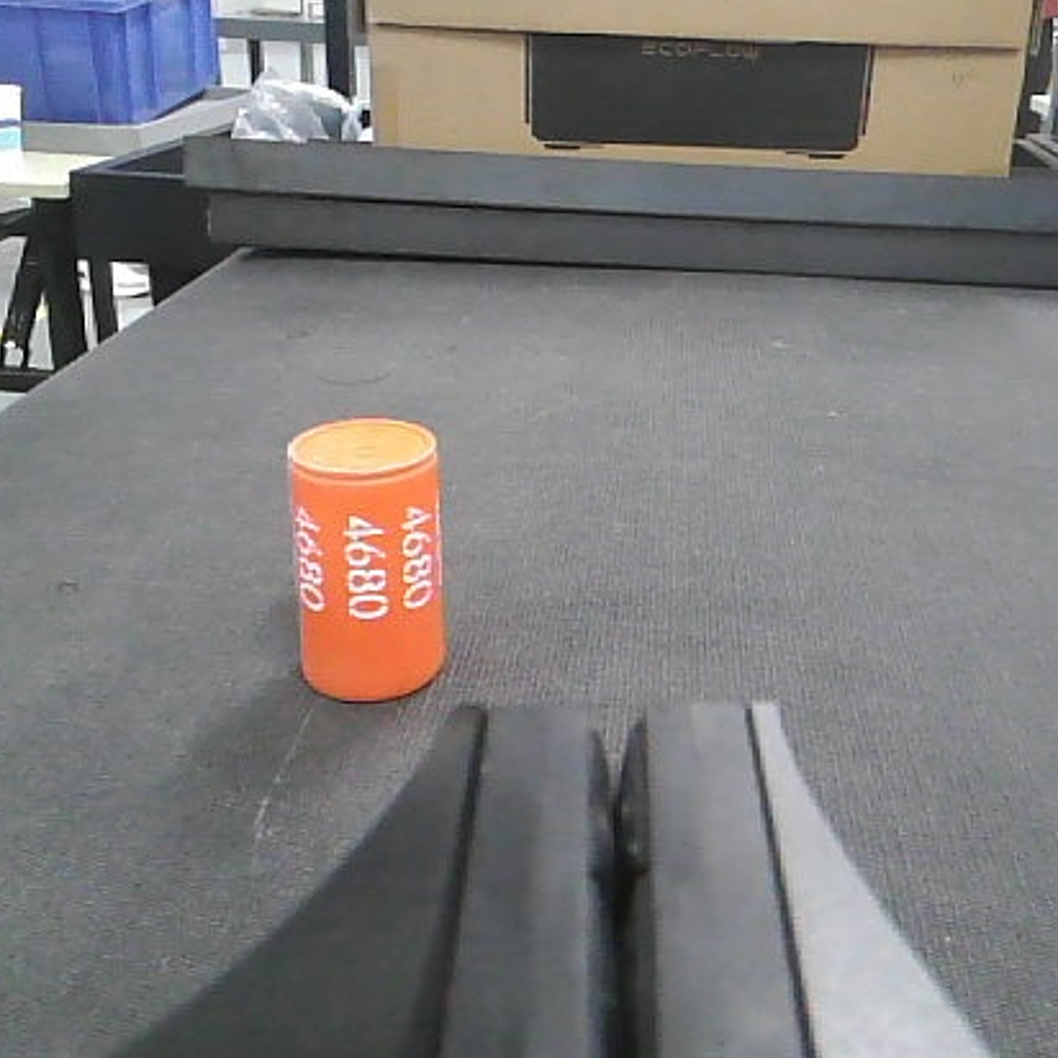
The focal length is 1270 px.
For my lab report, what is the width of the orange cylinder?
~4 centimeters

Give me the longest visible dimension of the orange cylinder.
~9 centimeters

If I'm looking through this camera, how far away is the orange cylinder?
~39 centimeters

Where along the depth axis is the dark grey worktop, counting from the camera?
~54 centimeters

